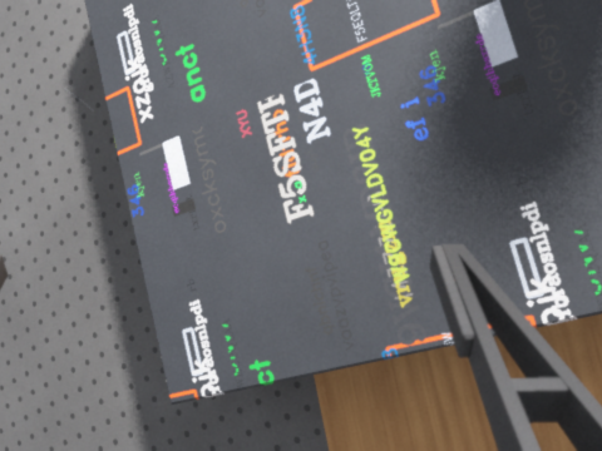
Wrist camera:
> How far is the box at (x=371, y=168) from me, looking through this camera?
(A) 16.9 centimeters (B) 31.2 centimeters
A
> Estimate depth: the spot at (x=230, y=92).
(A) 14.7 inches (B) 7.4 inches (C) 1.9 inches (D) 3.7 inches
B
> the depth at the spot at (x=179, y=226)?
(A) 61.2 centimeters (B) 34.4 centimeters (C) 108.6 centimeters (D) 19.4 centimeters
D
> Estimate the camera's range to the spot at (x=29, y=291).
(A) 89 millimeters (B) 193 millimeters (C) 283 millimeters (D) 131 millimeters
C
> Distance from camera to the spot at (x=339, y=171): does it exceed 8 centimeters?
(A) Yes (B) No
A
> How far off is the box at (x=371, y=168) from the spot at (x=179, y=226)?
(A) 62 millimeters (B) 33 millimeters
A
